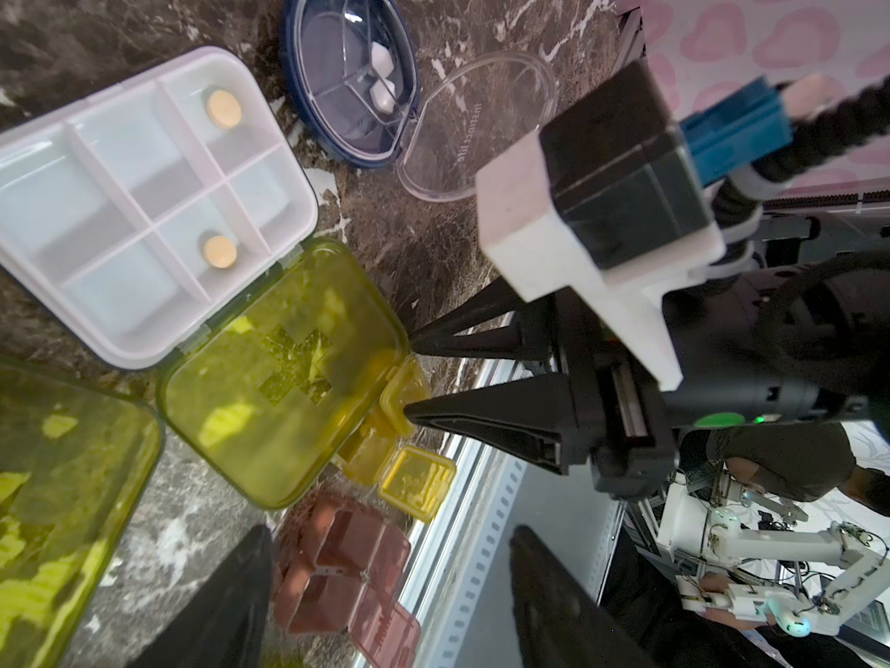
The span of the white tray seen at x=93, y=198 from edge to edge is 0.092 metres.
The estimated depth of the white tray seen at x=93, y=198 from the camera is 0.105 metres.
